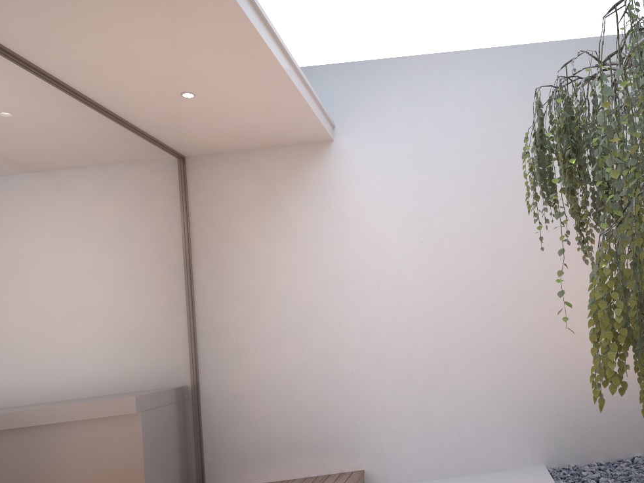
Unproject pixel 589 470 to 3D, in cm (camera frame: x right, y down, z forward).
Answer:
(181, 157, 337)

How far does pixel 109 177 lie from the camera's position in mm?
3701

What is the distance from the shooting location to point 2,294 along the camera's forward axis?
2830mm

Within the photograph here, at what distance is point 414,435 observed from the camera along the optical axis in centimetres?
390

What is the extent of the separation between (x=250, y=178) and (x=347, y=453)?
7.14 feet

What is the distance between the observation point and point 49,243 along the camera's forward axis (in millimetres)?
3150

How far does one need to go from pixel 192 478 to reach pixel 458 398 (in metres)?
1.89

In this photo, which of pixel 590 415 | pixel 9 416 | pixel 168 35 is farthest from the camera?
pixel 590 415

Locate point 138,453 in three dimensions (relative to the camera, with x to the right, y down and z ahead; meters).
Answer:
(-1.02, 1.24, 3.55)

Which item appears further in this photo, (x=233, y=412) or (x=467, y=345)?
(x=233, y=412)

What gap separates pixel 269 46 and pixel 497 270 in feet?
6.98

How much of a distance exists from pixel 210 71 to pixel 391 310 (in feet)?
6.37

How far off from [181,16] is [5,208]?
3.73 ft

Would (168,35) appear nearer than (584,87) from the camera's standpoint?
Yes

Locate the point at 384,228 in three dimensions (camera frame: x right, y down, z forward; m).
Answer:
(0.45, -0.10, 4.19)

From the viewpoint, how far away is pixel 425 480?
383 cm

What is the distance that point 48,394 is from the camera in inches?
117

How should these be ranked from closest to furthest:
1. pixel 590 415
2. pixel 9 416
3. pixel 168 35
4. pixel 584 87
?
pixel 9 416 < pixel 168 35 < pixel 590 415 < pixel 584 87

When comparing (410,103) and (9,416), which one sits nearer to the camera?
(9,416)

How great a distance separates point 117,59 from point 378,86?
1.85 m

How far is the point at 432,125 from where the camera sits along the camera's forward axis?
4223mm

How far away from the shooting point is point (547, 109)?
4.02 meters

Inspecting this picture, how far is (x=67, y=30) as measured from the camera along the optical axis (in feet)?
9.61
